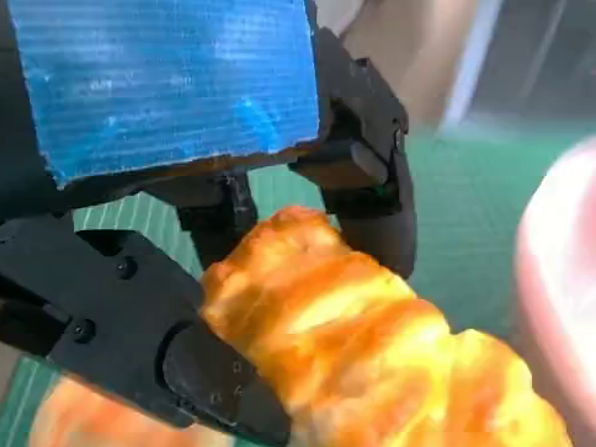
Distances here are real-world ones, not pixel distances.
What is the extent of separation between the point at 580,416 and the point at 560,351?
0.02 metres

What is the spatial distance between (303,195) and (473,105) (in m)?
1.04

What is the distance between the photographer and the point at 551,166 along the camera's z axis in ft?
1.23

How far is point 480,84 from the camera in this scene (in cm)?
118.4

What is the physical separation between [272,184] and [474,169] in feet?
0.52

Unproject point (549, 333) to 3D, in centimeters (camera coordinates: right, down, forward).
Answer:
(8.5, 3.7, 15.9)

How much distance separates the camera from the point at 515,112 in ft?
3.96

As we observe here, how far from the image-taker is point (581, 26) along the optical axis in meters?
1.00

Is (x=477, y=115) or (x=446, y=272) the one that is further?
(x=477, y=115)

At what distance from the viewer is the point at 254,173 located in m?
0.36

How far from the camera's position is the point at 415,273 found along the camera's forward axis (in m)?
0.30

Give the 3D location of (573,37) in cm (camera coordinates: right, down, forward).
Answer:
(60.3, -40.8, 102.0)

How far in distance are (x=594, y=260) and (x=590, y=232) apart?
20mm

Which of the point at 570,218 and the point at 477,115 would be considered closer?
the point at 570,218

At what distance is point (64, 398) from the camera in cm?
19.3

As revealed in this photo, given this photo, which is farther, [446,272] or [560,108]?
[560,108]

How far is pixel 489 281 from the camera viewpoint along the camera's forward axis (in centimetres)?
29.4
